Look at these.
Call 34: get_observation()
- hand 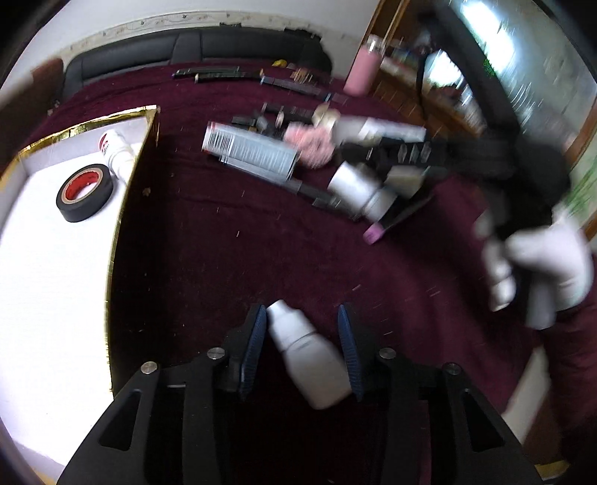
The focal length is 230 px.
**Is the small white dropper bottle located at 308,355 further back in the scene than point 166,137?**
Nope.

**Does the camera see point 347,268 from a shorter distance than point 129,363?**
Nope.

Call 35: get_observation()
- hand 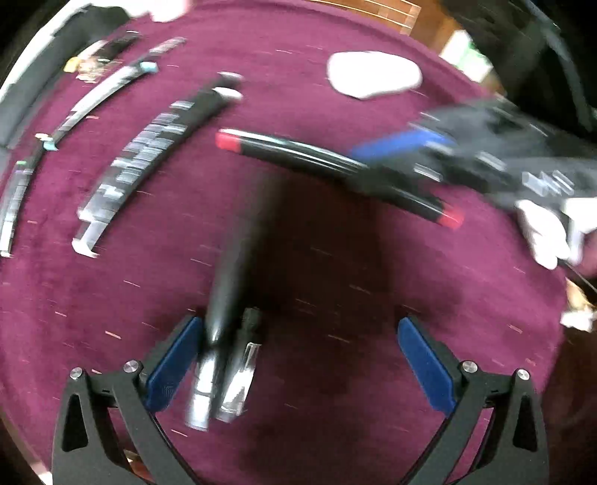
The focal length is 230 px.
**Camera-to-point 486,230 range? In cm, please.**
14.2

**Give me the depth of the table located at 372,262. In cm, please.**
12.9

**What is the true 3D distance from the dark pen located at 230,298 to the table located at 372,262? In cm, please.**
8.2

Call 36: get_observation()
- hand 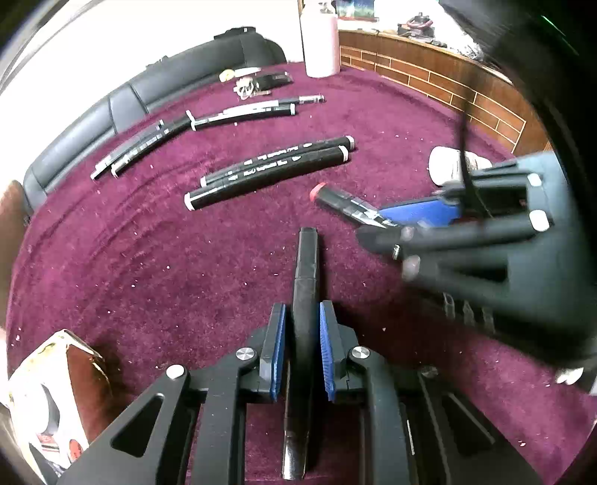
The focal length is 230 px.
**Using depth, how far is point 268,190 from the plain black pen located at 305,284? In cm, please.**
9.4

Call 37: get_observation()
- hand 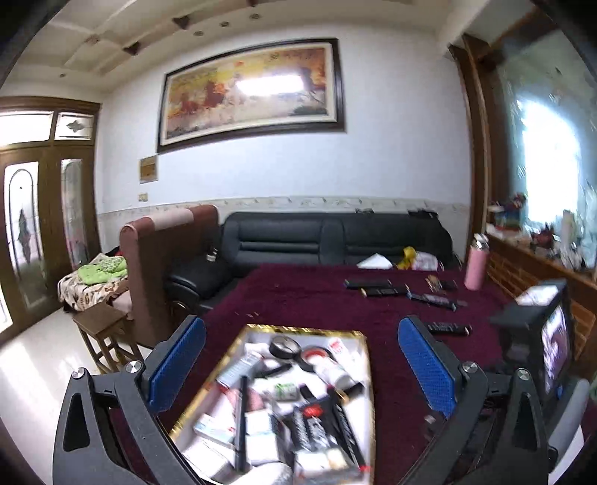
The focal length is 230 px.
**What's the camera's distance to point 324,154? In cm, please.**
166.2

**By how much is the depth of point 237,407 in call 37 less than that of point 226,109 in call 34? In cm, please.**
4.1

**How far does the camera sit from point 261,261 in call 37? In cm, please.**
157.7

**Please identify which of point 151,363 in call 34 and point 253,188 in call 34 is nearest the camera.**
point 151,363 in call 34

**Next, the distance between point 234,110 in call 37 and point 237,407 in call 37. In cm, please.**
205.9

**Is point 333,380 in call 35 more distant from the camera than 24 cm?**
Nope.

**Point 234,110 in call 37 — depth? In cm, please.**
164.8

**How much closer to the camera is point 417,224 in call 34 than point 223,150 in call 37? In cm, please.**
152.9

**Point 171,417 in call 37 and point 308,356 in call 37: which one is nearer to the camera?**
point 171,417 in call 37

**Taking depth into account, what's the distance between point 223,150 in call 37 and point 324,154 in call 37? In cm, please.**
85.5

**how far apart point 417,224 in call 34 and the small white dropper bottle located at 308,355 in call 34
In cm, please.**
20.1

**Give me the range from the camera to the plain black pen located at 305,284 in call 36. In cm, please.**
11.9

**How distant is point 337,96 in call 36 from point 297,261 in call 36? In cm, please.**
28.8

